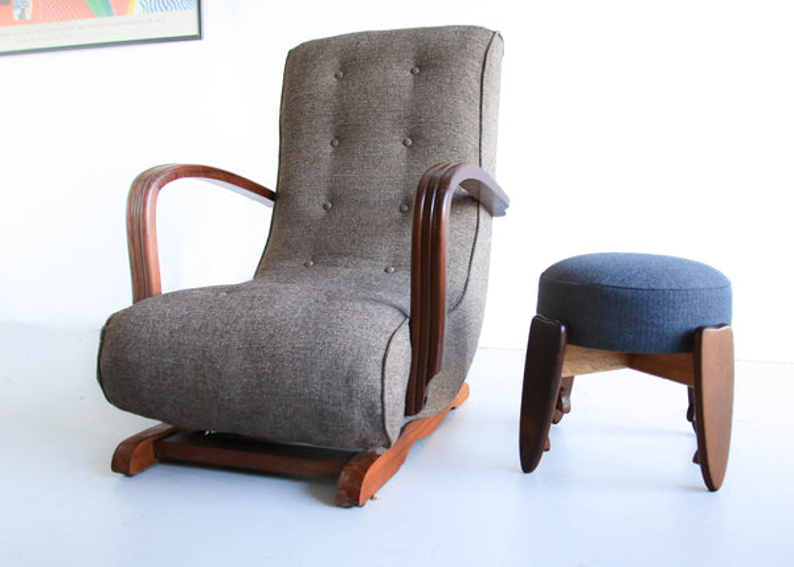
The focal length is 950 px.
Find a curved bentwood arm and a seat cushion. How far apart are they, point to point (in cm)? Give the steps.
Curved bentwood arm: pixel (434, 264), depth ≈ 158.7 cm
Seat cushion: pixel (266, 358), depth ≈ 160.6 cm
Gap across the image ≈ 32.3 cm
Depth gap = 160.6 − 158.7 = 1.9 cm
Total distance = √(gap across the image² + depth gap²) = √(32.3² + 1.9²) = 32.4 cm
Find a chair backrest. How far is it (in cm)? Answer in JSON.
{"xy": [381, 146], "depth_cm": 211.3}
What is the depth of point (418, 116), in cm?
210.3
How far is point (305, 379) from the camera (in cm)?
158.7
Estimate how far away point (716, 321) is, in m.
1.679
